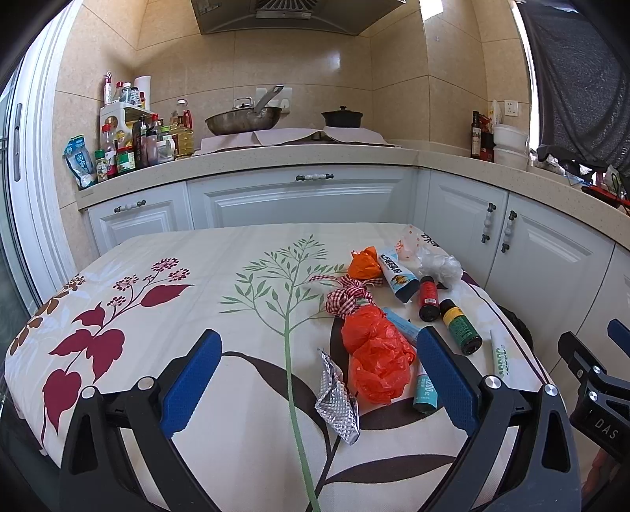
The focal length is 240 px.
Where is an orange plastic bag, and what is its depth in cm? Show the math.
Location: (364, 267)
Opposite edges: (348, 269), (377, 261)
Apparent span = √((377 - 348)² + (269 - 261)²) = 30 px
True span ≈ 3.9 cm
Depth = focal length · true span / apparent span = 240 · 3.9 / 30 = 31.2 cm
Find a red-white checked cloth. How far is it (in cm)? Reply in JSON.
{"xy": [342, 301], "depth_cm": 24.0}
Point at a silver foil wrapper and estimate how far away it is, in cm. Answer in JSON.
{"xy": [335, 406], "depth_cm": 14.7}
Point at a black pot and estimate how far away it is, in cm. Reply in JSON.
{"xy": [342, 118], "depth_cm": 88.9}
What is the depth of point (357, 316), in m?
0.20
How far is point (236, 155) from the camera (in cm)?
60.6
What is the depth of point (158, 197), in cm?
58.1
